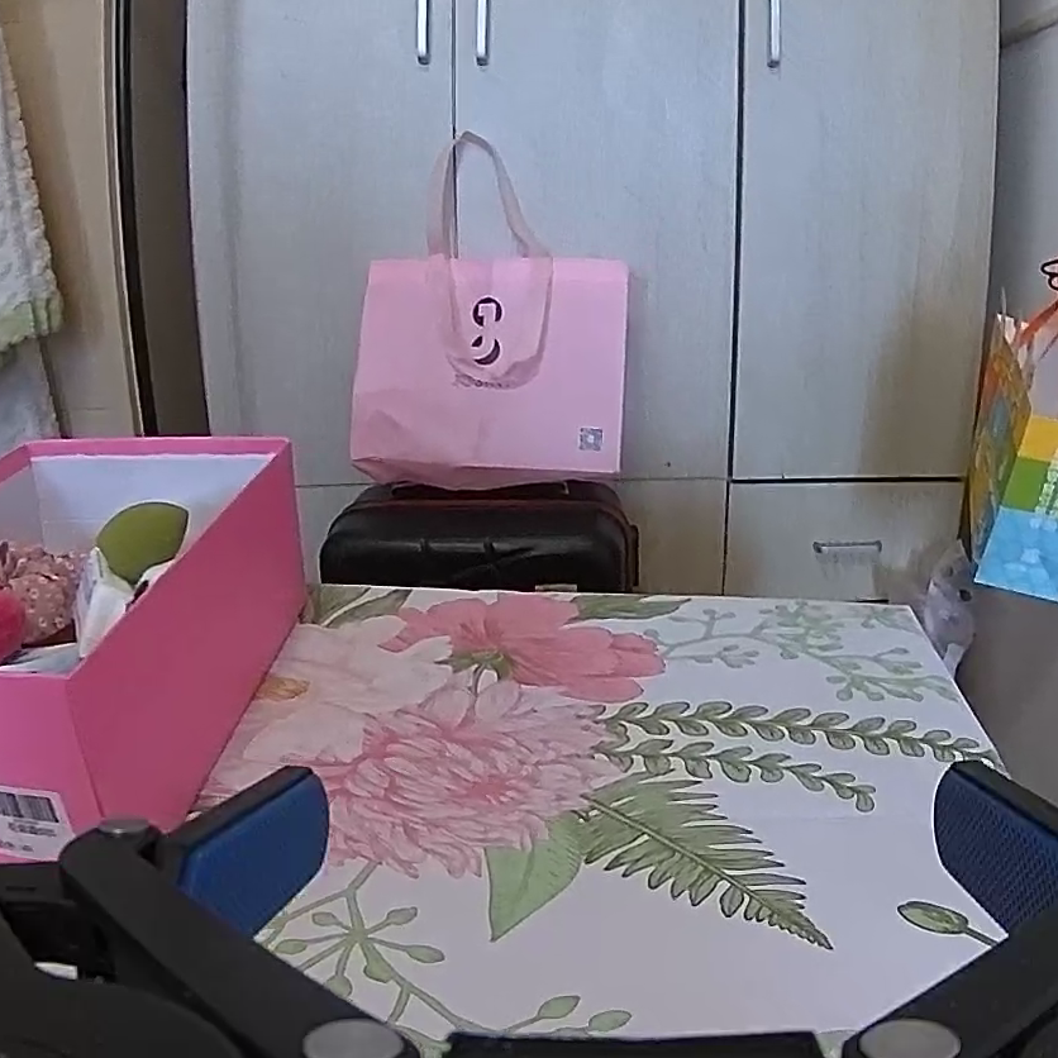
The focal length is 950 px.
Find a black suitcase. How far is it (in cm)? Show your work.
Pixel: (482, 529)
Edges: (328, 533), (638, 537)
Span in the image = √((638 - 328)² + (537 - 533)²) = 310 px
Physical span ≈ 35.9 cm
Depth = focal length × physical span / span in the image = 950 × 35.9 / 310 = 110.0 cm
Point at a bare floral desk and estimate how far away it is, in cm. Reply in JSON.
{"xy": [742, 677], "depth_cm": 52.1}
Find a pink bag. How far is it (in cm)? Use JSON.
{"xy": [489, 371], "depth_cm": 105.6}
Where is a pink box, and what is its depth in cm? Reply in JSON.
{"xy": [109, 665], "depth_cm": 32.0}
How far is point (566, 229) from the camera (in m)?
1.112
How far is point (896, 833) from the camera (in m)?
0.396
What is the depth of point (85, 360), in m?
1.230
